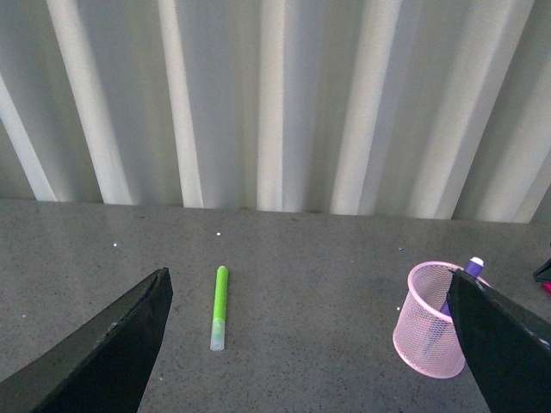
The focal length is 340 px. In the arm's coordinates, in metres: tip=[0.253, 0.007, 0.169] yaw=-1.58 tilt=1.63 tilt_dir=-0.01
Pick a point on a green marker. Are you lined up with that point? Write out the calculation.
Green marker: pixel (219, 314)
Where the gripper would land if it went straight down: below the image
Error right in the image ≈ -0.073 m
Error up in the image ≈ 0.249 m
Image right, in the arm's axes = (cos(yaw), sin(yaw)) = (cos(-1.58), sin(-1.58)) = (-0.009, -1.000)
Image up, in the arm's axes = (-sin(yaw), cos(yaw)) = (1.000, -0.009)
Move = error right × image right + error up × image up = -0.073 × (-0.009, -1.000) + 0.249 × (1.000, -0.009) = (0.250, 0.071) m
New position = tip + move = (0.253, 0.007) + (0.250, 0.071) = (0.503, 0.078) m
Distance to move = √(0.250² + 0.071²) = 0.260 m
Lined up (within 0.02 m)? 0.260 ≥ 0.02, so no
